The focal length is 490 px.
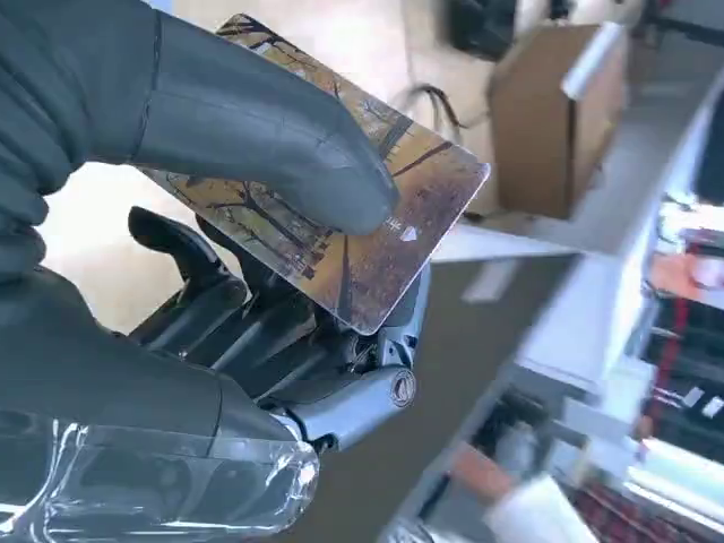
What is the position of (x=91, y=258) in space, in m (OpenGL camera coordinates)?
(-0.179, 0.009, -0.328)

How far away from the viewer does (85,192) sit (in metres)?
0.31

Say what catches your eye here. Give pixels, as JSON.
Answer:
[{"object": "card", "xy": [385, 266]}]

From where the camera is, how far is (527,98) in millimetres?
675

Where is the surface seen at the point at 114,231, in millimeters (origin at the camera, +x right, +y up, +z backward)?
(-167, 27, -336)

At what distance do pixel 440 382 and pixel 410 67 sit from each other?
1.210ft

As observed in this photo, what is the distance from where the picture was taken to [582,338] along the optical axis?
615mm

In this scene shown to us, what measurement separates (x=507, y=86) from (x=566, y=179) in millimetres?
162

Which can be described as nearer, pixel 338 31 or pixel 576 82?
pixel 338 31

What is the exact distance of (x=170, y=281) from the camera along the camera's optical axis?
0.38m

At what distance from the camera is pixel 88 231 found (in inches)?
12.69

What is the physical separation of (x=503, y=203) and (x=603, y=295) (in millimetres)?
291

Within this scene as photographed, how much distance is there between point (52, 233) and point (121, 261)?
0.161ft

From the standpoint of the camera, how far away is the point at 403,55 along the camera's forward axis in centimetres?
52.7

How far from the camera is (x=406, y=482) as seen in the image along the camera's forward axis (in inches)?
10.34

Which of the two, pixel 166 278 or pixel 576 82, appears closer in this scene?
pixel 166 278

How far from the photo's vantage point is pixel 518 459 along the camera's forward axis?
2116mm
